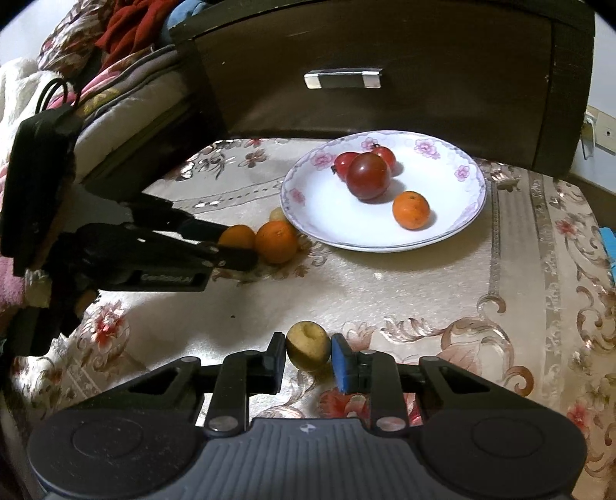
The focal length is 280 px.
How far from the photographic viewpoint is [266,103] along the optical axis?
0.35 meters

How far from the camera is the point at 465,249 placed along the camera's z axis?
0.20m

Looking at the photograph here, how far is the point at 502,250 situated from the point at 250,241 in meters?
0.21

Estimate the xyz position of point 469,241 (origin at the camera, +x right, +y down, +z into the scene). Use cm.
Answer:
(13.0, -2.6, 20.7)

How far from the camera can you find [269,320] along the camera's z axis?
0.21 metres

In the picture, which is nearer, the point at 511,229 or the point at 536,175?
the point at 511,229

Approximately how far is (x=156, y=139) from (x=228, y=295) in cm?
34.2

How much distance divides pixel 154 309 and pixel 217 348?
8.6cm

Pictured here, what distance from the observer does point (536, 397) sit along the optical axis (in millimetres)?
120

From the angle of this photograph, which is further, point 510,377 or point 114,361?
point 114,361

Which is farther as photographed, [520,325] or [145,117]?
[145,117]

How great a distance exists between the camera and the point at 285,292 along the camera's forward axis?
8.64 inches

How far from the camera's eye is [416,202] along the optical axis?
0.676ft

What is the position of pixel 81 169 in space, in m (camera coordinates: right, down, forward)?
(-0.315, -0.142, 0.279)

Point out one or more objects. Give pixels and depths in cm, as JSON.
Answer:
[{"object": "metal handle", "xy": [343, 78], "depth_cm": 25.8}, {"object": "small orange", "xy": [411, 210], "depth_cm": 20.7}, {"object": "white flowered plate", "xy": [454, 227], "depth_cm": 18.3}, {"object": "big dark red tomato", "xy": [368, 176], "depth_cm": 22.9}, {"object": "yellow-brown fruit", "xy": [308, 351], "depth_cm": 13.1}, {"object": "patterned cloth", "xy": [424, 292], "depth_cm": 19.1}]

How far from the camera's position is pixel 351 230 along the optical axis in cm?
23.5

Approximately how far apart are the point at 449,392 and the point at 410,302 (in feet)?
0.42

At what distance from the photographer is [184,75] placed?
1.218 feet
